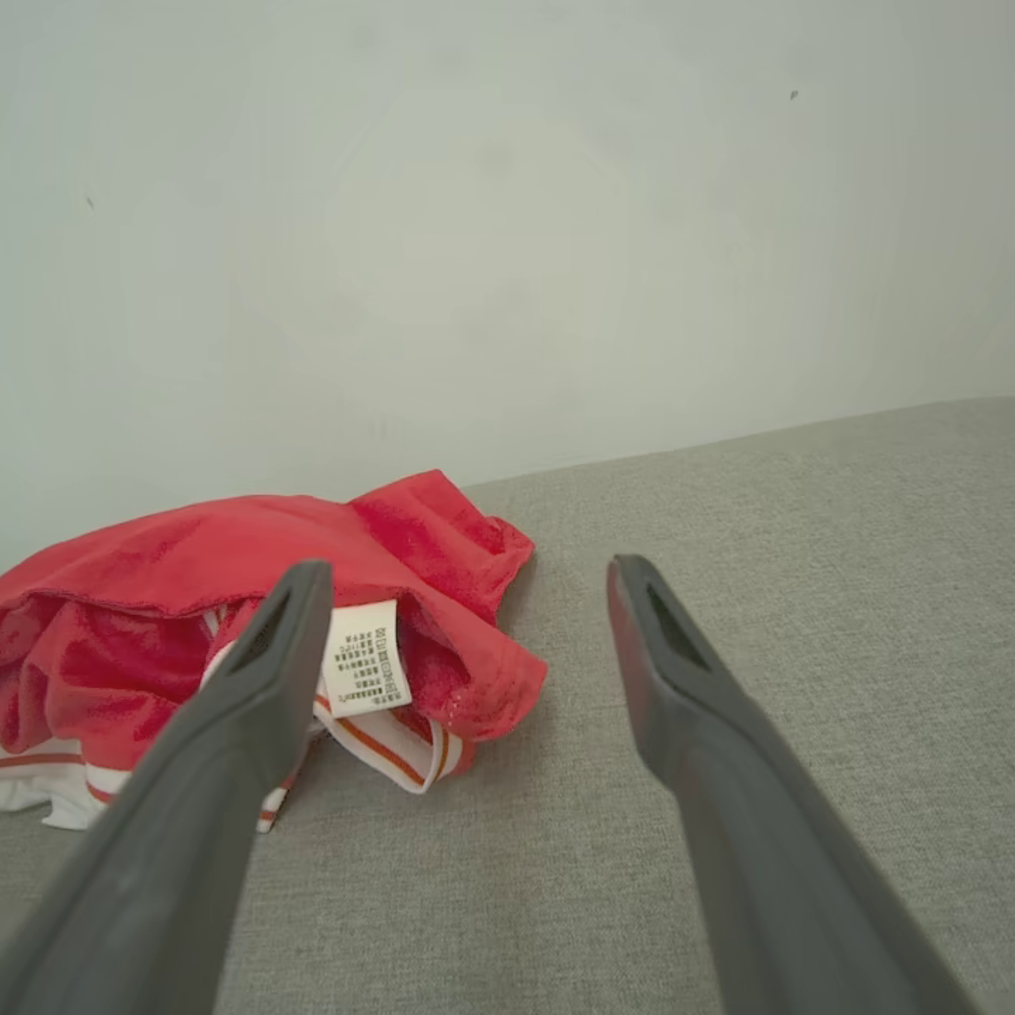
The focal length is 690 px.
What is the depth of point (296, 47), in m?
0.505
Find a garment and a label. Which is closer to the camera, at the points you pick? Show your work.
Garment: pixel (102, 629), depth: about 22.6 cm
Label: pixel (364, 674), depth: about 19.6 cm
Comparison: 19.6 < 22.6
Answer: label
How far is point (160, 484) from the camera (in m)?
0.671
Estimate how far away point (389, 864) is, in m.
0.219
